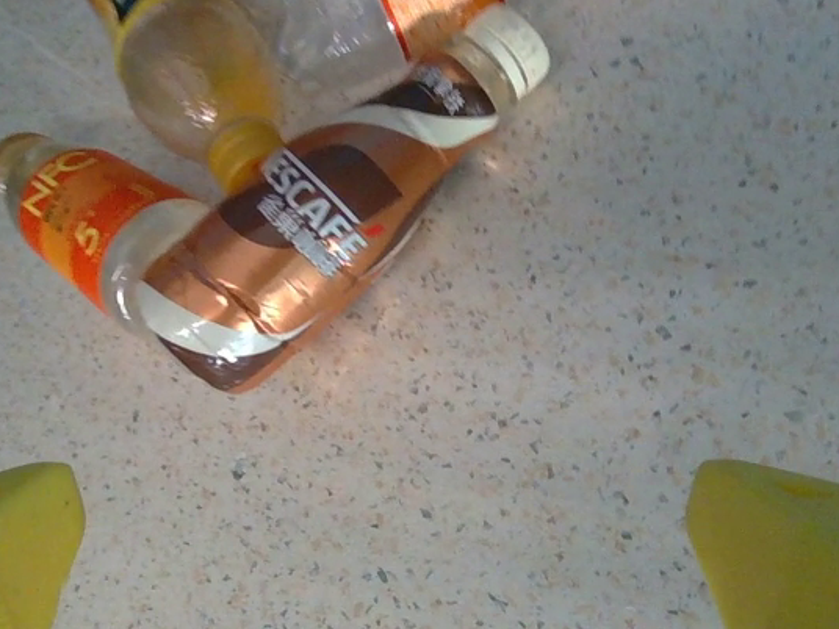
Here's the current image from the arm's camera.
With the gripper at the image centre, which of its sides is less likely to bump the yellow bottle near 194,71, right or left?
Right
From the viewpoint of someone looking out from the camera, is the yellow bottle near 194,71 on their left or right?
Left
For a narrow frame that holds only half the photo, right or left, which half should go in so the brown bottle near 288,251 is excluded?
Right
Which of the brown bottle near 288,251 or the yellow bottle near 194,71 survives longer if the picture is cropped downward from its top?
The brown bottle
